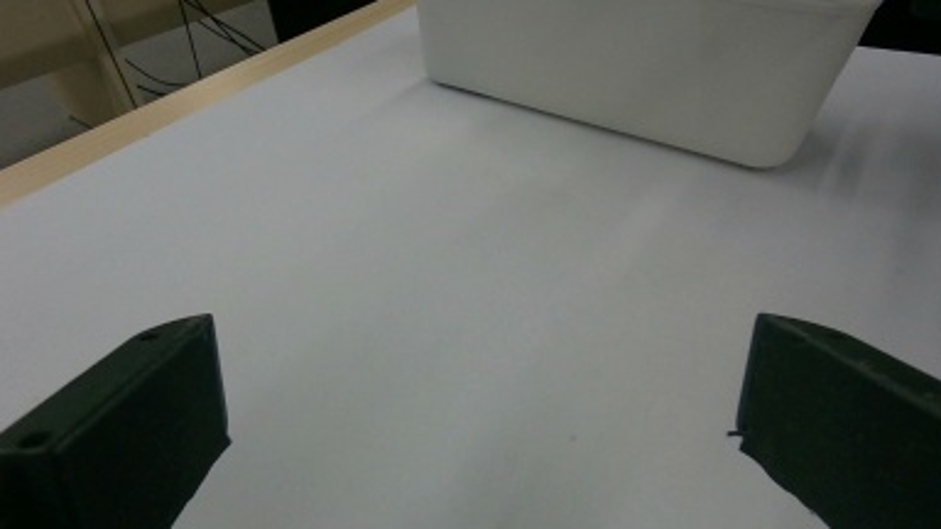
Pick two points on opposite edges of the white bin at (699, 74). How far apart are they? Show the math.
Actual size ≈ 24.2 cm
Opposite edges: (449, 83), (831, 83)
Apparent size = 831 - 449 = 382 px
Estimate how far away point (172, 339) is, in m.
0.075
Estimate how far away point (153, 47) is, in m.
1.846
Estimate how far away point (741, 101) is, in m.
0.295
